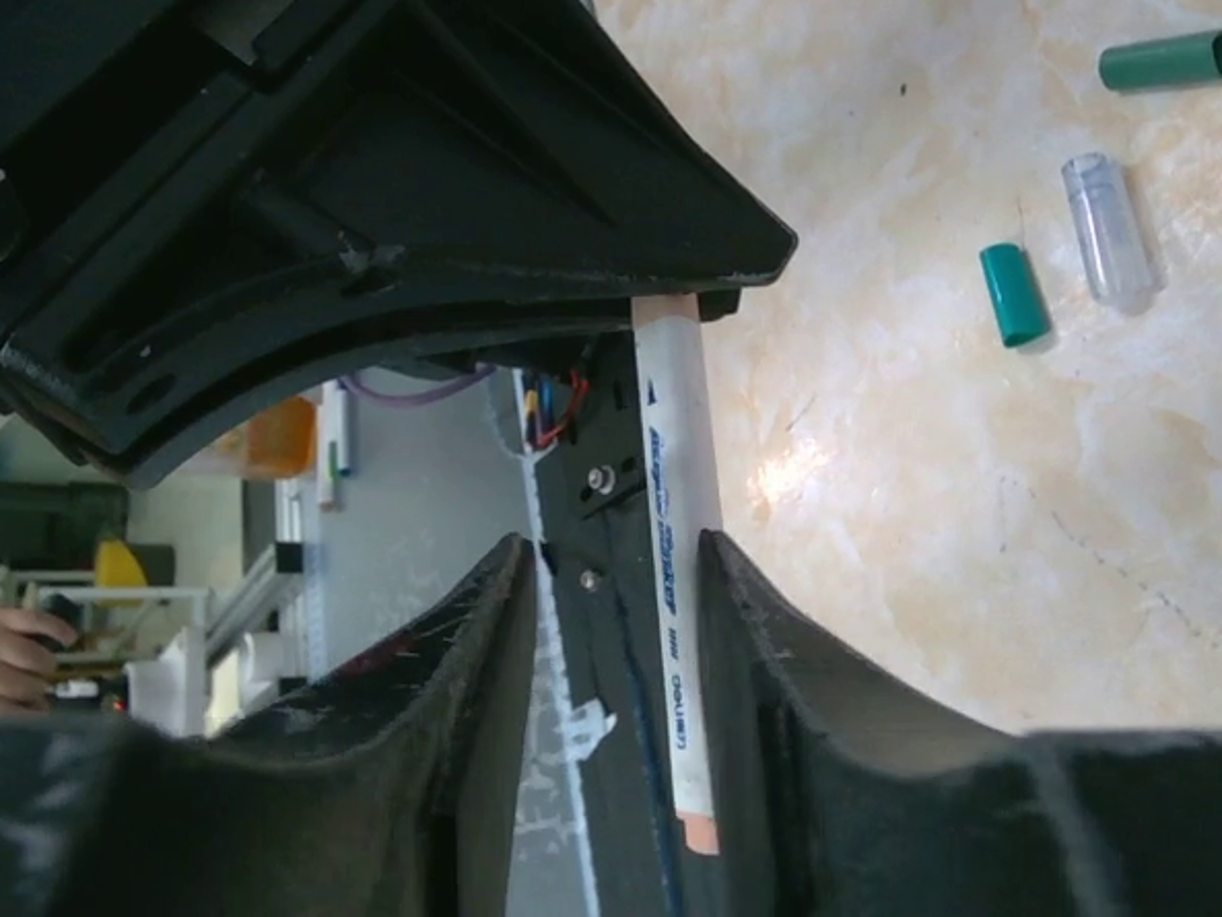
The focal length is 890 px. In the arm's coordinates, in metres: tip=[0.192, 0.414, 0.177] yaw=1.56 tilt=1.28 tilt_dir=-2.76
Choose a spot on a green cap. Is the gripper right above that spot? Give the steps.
Green cap: pixel (1014, 293)
Going straight down, the gripper lands at: (1084, 581)
Offset right in the picture ≈ -0.007 m
Offset up in the picture ≈ 0.085 m
Picture right, in the arm's axes = (cos(yaw), sin(yaw)) = (cos(1.56), sin(1.56)) = (0.011, 1.000)
Picture up, in the arm's axes = (-sin(yaw), cos(yaw)) = (-1.000, 0.011)
Move = offset right × picture right + offset up × picture up = -0.007 × (0.011, 1.000) + 0.085 × (-1.000, 0.011) = (-0.085, -0.006) m
Goal = tip + move = (0.192, 0.414) + (-0.085, -0.006) = (0.107, 0.408) m
Length of the move = √((-0.085)² + (-0.006)²) = 0.085 m
Lined up (within 0.02 m)? 0.085 ≥ 0.02, so no
